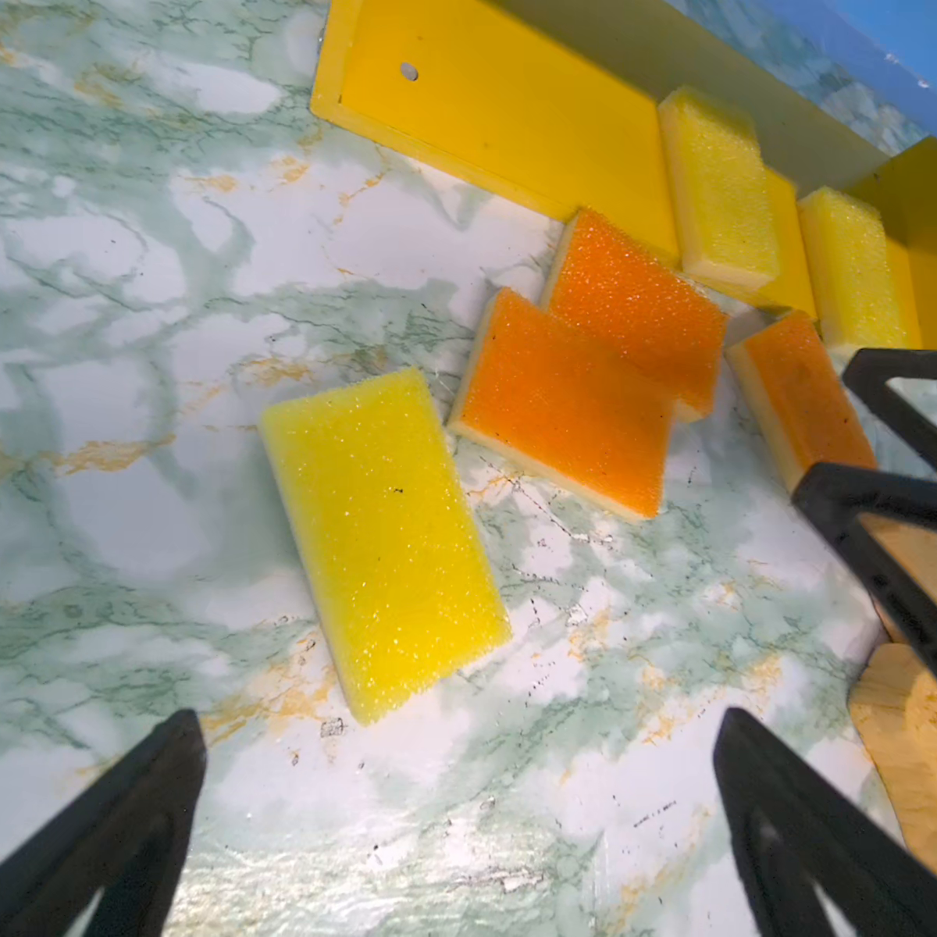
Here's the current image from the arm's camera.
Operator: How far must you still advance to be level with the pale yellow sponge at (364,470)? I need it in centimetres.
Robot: Around 12.2 cm forward.
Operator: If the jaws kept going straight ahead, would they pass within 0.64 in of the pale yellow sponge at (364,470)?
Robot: no
